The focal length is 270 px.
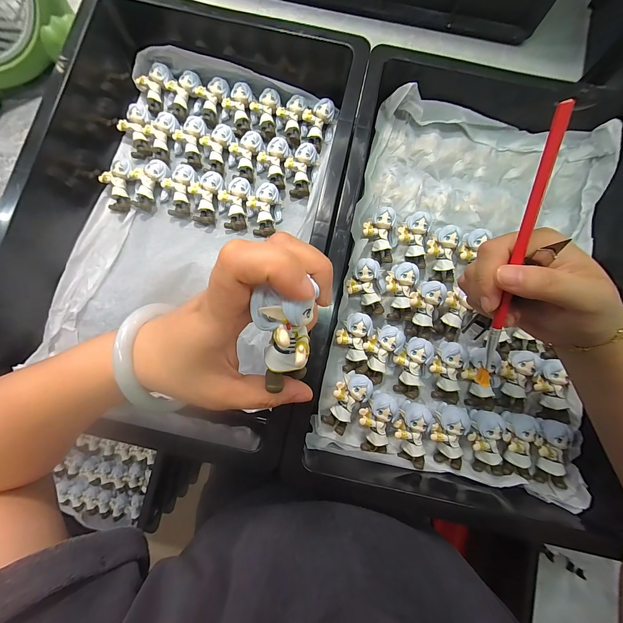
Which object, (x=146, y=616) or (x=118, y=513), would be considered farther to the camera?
(x=118, y=513)

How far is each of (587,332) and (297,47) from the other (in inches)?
18.08

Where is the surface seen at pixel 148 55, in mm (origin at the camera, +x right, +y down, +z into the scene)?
(-202, -318, 339)

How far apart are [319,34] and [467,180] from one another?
23.2 cm

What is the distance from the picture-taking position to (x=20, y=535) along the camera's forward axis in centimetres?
16.0

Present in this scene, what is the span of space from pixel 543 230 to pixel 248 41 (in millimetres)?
430

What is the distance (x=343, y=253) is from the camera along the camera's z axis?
0.257m

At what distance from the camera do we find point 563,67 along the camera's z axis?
1.218 feet

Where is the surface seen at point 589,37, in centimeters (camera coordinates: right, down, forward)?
(38.8, -38.3, 38.3)

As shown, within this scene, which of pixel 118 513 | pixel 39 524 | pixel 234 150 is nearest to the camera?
pixel 39 524

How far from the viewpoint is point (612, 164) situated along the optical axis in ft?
0.940

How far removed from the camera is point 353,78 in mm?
281

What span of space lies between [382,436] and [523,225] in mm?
216

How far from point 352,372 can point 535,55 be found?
50.8 centimetres

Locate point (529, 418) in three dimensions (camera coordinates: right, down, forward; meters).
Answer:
(0.219, 0.108, 0.275)

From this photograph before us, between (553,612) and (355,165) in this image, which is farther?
(553,612)

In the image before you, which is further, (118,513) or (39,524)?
(118,513)

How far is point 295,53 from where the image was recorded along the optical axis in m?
0.365

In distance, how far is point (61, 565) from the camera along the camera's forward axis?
0.146 metres

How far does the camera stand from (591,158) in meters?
0.313

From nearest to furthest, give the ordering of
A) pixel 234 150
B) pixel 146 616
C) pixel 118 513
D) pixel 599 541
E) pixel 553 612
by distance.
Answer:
pixel 146 616, pixel 599 541, pixel 234 150, pixel 553 612, pixel 118 513

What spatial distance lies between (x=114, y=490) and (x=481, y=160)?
38.27 inches

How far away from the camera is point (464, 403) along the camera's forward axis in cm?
29.9
